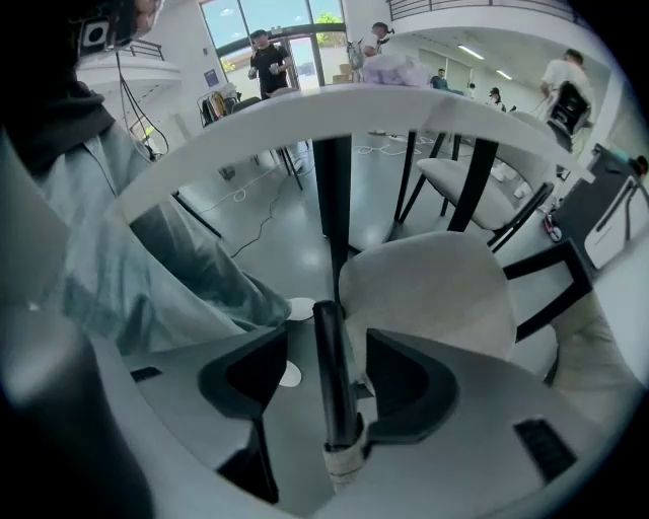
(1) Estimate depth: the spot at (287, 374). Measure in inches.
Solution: 23.0 inches or so.
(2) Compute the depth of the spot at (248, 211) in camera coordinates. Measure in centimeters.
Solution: I'd estimate 119.7 centimeters.
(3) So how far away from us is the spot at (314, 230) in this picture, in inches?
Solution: Approximately 37.6 inches.
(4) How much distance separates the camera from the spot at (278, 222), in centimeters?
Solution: I'd estimate 105.6 centimeters.
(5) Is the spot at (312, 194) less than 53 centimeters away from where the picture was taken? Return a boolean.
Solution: False
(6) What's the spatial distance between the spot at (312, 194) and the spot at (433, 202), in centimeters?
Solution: My estimate is 88.4 centimeters.
